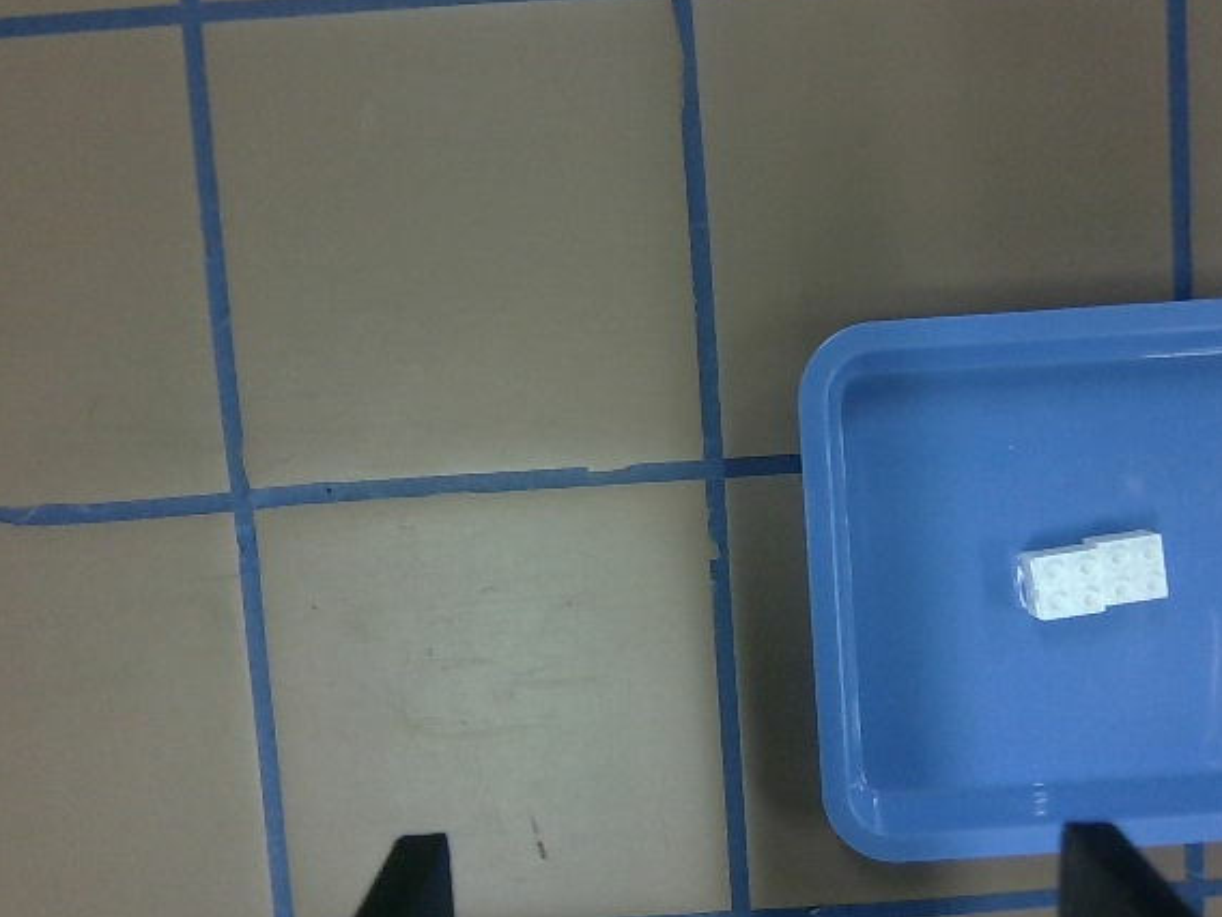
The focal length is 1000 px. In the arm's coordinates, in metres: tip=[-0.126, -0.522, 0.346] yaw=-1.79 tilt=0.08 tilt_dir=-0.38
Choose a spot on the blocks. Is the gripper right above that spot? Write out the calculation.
Blocks: at (1089, 577)
Where the gripper would land: (692, 578)
Offset right in the image ~ 0.195 m
Offset up in the image ~ -0.002 m
Image right, in the arm's axes = (cos(yaw), sin(yaw)) = (cos(-1.79), sin(-1.79)) = (-0.217, -0.976)
Image up, in the arm's axes = (-sin(yaw), cos(yaw)) = (0.976, -0.217)
Move = offset right * image right + offset up * image up = 0.195 * (-0.217, -0.976) + (-0.002) * (0.976, -0.217) = (-0.044, -0.190) m
New position = tip + move = (-0.126, -0.522) + (-0.044, -0.190) = (-0.170, -0.712) m
Distance to move = sqrt((-0.044)**2 + (-0.190)**2) = 0.195 m
Lined up (within 0.02 m)? 0.195 >= 0.02, so no
